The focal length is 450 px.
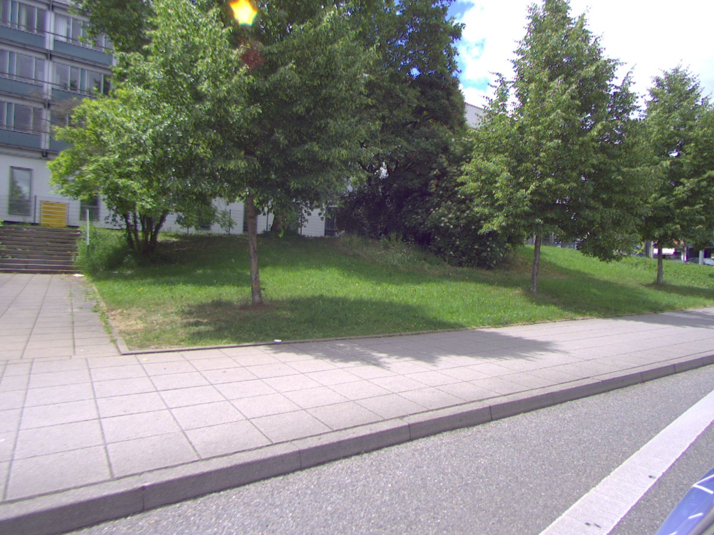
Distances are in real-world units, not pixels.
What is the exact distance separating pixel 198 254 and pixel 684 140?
67.5 feet

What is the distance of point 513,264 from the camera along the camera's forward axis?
20598 millimetres

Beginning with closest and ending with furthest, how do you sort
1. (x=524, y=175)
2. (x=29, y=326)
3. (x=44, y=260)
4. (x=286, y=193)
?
(x=29, y=326), (x=286, y=193), (x=524, y=175), (x=44, y=260)

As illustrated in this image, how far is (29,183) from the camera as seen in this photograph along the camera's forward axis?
90.7 feet

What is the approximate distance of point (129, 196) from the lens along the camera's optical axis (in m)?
12.0

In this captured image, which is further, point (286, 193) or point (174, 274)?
point (174, 274)

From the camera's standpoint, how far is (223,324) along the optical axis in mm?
7121

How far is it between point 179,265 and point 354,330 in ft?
31.7

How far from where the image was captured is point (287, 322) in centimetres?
755

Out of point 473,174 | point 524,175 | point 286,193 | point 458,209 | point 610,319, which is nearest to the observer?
point 286,193

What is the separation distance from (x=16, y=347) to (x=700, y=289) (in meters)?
22.4

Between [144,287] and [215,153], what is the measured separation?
16.5ft

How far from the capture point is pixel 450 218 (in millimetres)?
18766

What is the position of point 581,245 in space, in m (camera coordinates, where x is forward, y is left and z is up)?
(13.25, -6.54, 0.64)

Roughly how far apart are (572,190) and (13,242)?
62.5ft

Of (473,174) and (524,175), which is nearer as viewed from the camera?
(524,175)

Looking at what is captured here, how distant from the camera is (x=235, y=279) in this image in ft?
40.5

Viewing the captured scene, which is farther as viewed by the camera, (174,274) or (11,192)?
(11,192)

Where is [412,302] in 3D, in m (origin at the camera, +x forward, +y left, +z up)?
(9.92, -1.21, -0.75)

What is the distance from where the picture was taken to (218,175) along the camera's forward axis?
25.4 ft

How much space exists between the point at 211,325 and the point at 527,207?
28.9 ft

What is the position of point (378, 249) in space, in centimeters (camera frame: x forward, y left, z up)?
(1930, -92, 76)

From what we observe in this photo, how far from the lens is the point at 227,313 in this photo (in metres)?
8.03
